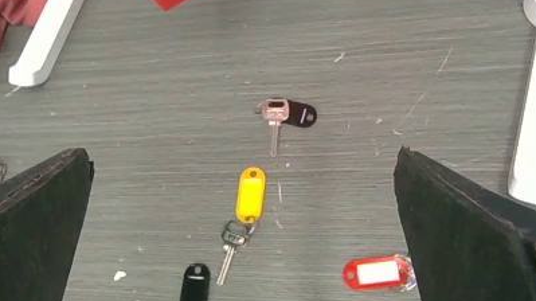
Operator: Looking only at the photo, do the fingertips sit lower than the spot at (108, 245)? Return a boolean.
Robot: False
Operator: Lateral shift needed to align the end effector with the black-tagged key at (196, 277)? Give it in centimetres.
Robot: 3.9 cm to the left
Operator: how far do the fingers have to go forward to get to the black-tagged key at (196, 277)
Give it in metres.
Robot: ~0.081 m
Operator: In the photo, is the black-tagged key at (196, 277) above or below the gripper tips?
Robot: Below
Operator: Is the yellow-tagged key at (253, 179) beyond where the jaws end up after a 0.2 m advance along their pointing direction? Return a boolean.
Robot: False
